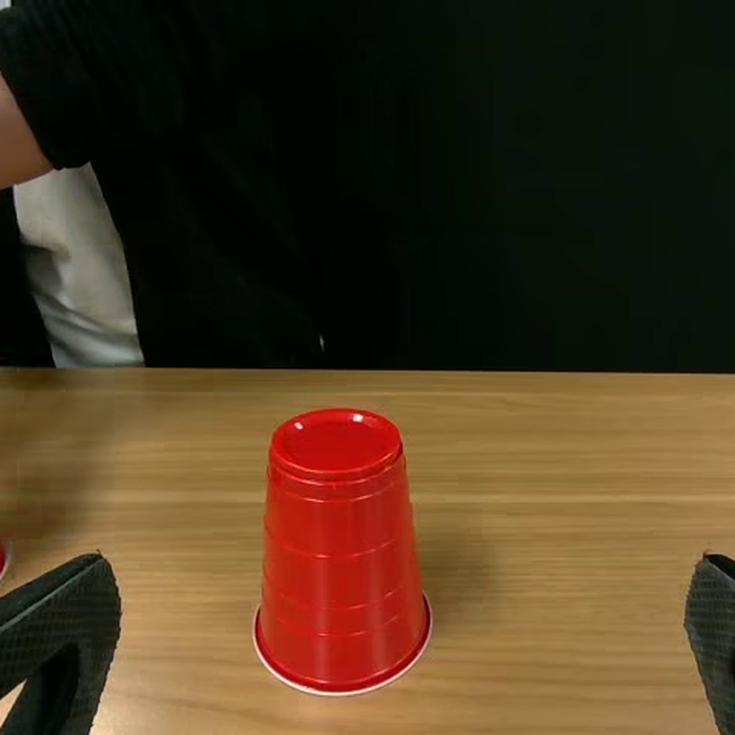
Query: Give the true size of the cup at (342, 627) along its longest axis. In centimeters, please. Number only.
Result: 13.8
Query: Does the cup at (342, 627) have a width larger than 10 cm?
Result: No.
